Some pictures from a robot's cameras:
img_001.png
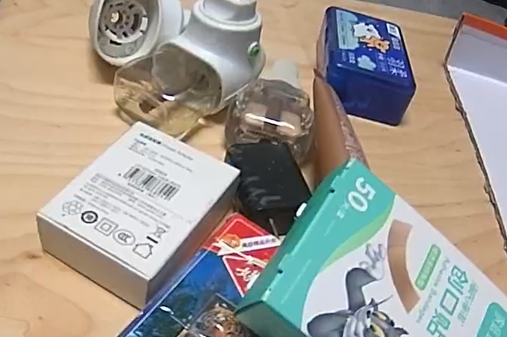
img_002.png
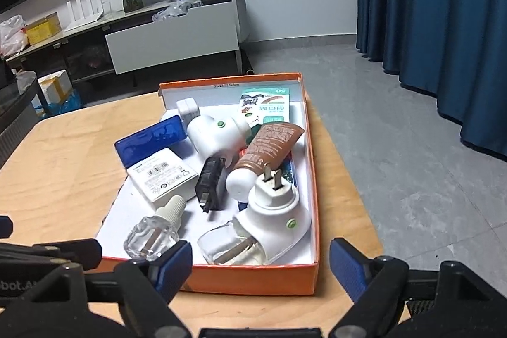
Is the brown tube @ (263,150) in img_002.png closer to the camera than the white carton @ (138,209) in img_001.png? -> no
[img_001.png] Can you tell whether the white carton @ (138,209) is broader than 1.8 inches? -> yes
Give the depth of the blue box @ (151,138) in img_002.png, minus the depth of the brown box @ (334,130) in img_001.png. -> 3.2 inches
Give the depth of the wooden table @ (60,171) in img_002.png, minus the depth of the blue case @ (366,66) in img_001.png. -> 3.1 inches
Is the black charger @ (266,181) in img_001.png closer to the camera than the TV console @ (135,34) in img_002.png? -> yes
